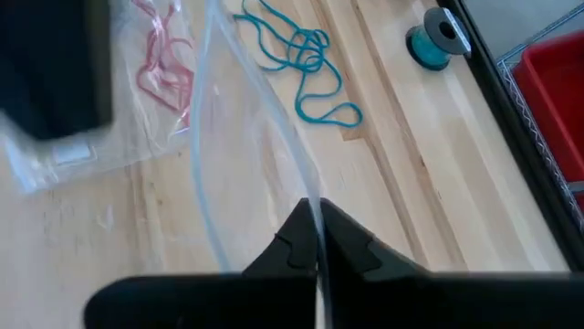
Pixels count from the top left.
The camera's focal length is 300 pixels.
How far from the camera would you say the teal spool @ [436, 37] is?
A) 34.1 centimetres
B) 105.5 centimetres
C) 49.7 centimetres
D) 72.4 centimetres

A) 34.1 centimetres

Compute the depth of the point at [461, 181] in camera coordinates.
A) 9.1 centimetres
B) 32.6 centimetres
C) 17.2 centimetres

B) 32.6 centimetres

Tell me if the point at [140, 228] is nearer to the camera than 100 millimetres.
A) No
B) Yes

A) No

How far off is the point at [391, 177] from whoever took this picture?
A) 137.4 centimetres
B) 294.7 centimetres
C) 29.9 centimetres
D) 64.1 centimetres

C) 29.9 centimetres

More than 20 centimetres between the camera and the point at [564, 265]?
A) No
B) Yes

B) Yes

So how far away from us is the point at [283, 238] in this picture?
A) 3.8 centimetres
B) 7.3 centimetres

B) 7.3 centimetres

